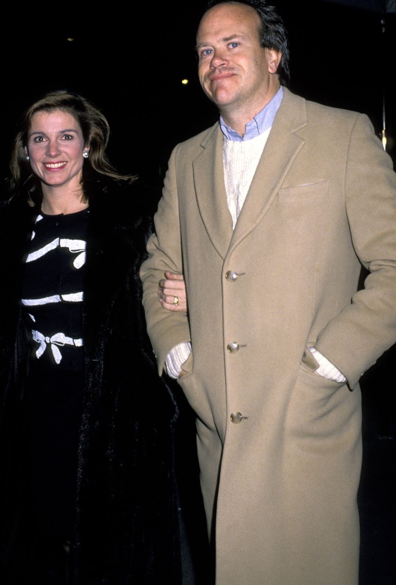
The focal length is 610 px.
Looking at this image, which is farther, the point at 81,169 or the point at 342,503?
the point at 81,169

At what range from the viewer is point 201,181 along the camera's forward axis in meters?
1.79

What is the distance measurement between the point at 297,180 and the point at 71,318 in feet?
3.05

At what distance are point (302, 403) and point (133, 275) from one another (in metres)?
0.80

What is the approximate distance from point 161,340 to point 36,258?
647mm

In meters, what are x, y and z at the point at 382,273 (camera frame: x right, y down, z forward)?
(0.46, -0.05, 1.51)

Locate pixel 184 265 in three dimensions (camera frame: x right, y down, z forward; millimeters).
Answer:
(-41, -84, 1879)

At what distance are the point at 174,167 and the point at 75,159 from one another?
0.45 m

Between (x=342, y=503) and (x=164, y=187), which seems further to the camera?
(x=164, y=187)

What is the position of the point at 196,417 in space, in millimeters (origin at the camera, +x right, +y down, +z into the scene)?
(-3, 387, 1879)

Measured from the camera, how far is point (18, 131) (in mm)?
2309

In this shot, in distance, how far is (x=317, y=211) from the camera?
1550mm

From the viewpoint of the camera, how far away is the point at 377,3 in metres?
3.52

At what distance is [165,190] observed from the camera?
2.01m

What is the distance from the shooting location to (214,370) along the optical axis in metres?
1.70

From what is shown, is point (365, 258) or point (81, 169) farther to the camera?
point (81, 169)

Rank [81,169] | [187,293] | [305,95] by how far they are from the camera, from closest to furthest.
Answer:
[187,293] < [81,169] < [305,95]

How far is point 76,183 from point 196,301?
0.79m

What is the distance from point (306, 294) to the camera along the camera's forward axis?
5.13 feet

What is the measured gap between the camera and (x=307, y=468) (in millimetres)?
1595

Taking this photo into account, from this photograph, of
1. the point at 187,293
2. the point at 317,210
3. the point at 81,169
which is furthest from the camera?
the point at 81,169

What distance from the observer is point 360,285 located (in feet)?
15.6

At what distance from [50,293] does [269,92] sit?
99cm
